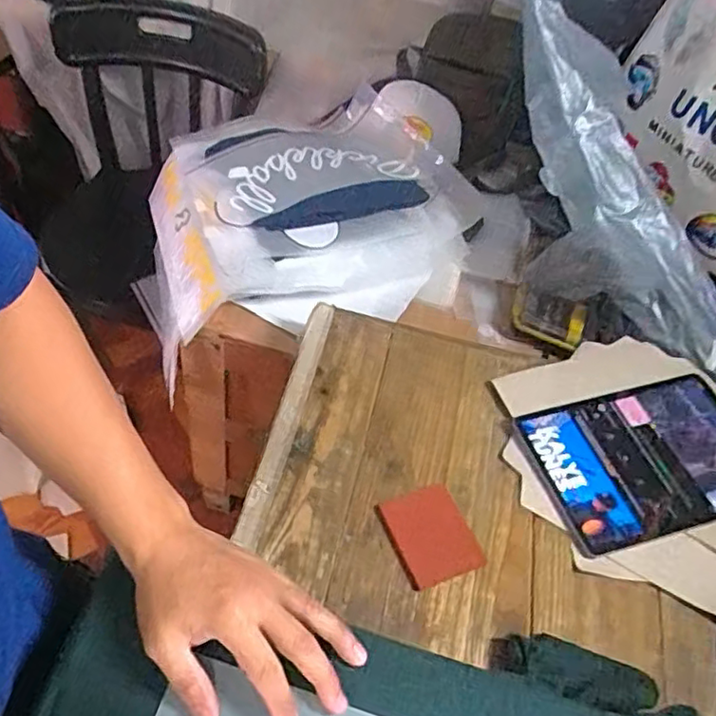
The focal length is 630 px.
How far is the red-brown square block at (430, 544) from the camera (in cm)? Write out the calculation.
Edge pixels: (410, 491), (452, 579)
Actual size ≈ 9.6 cm
Size in pixels = sqrt((452 - 410)^2 + (579 - 491)^2) = 98 px
Distance from the camera = focal length * actual size / size in pixels = 630 * 9.6 / 98 = 61.7 cm
